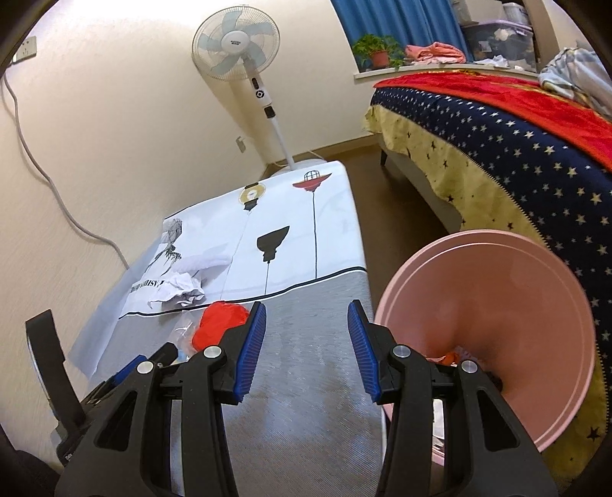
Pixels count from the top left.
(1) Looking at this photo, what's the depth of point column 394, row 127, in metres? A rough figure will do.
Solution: About 0.63 m from the camera.
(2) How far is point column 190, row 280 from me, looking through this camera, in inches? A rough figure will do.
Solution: The camera is 12 in from point column 190, row 280.
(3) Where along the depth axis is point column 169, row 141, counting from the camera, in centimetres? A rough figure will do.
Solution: I'd estimate 62 cm.
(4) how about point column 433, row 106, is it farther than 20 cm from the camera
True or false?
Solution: True.
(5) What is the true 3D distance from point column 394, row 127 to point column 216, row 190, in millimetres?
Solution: It's about 699 mm.
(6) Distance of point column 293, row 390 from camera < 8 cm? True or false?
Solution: False.
